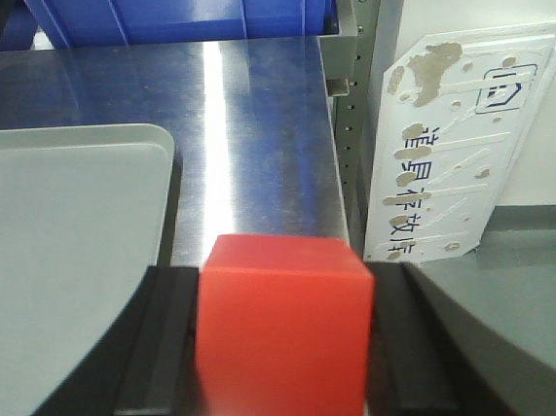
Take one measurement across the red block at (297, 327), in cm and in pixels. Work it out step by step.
Real span ~ 3.0 cm
Edges: (198, 323), (369, 331)
Apparent span = sqrt((369 - 198)**2 + (331 - 323)**2) = 171 px
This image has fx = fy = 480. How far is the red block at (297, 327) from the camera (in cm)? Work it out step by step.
Distance from the camera = focal length * real span / apparent span = 480 * 3.0 / 171 = 8.4 cm
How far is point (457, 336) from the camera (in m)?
0.077
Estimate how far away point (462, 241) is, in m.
1.201
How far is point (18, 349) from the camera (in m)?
0.311
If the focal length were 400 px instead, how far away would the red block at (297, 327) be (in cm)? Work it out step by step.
Distance from the camera = focal length * real span / apparent span = 400 * 3.0 / 171 = 7.0 cm
